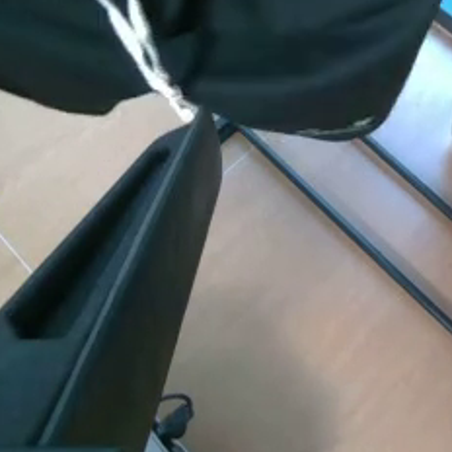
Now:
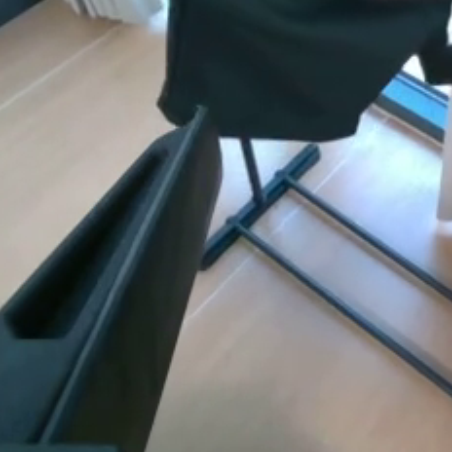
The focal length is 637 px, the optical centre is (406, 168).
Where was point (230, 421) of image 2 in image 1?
[211, 327]
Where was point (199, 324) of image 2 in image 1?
hidden
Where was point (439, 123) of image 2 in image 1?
out of view
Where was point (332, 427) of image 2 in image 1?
[315, 344]
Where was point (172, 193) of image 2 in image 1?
on the gripper
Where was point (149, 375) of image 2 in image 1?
on the gripper
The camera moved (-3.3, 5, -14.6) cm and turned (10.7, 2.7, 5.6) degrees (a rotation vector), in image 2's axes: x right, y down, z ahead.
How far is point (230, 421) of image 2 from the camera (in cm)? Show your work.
Same point in image 1: (211, 327)
Lens distortion: small
Corrected for the turn = (211, 327) rotated by (-10.7, -2.7, -5.6) degrees = (186, 487)
Shift in y = 487 − 421 = 66 px
Pixels from centre = 487 − 168 = 319 px
Depth = (focal length × move down − pixels from centre × move ahead) ÷ shift = (637 × 5 − 319 × (-14.6)) ÷ 66 = (3185 − (-4657.4)) ÷ 66 = 7842.4 ÷ 66 = 118.8 cm
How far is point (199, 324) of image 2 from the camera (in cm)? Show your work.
Same point in image 1: hidden, so can't triangulate
Estimated depth ≈ 131.6 cm
